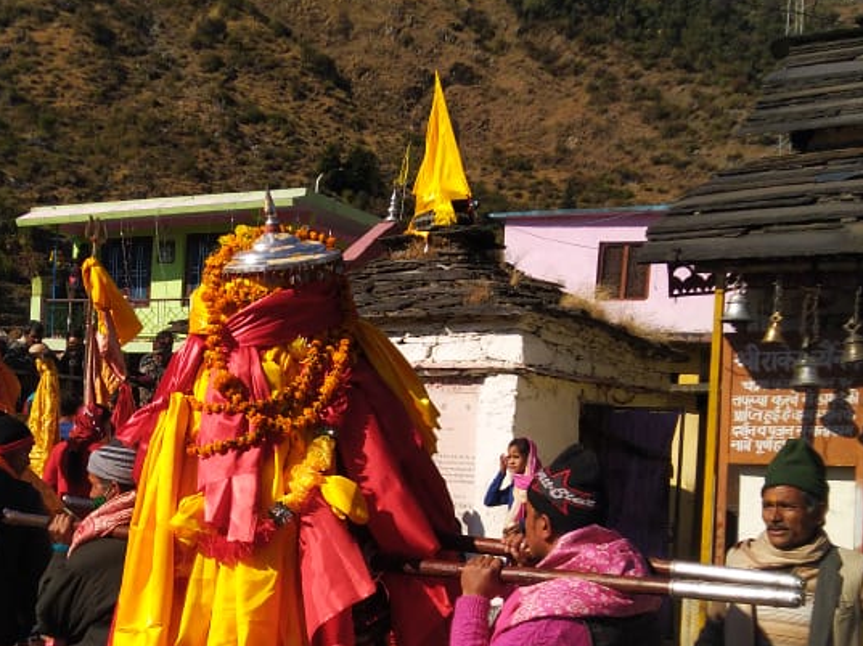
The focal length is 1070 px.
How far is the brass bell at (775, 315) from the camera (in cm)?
574.6
